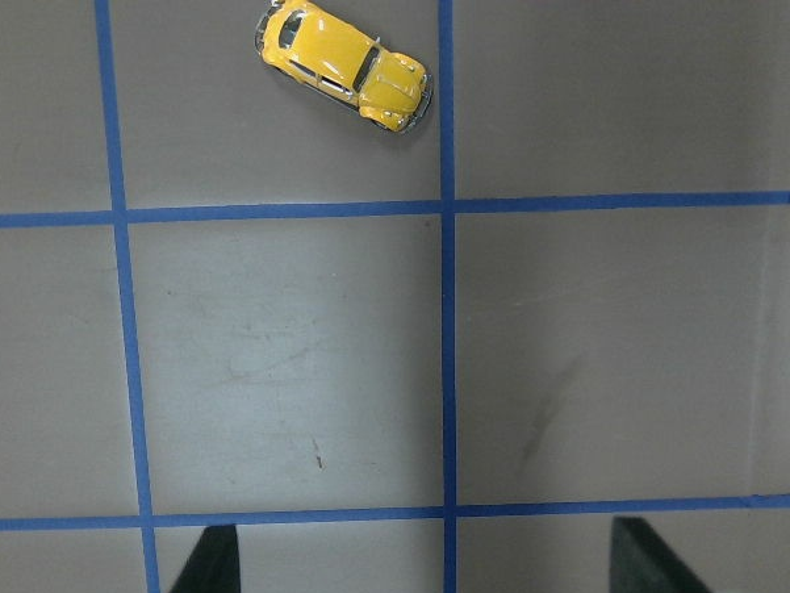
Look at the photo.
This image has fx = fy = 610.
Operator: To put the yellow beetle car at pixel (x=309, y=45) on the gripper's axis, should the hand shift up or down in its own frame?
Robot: up
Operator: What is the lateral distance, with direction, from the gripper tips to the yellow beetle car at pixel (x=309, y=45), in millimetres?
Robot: left: 55mm
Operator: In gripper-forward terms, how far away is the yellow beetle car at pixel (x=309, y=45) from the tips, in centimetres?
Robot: 27.2cm
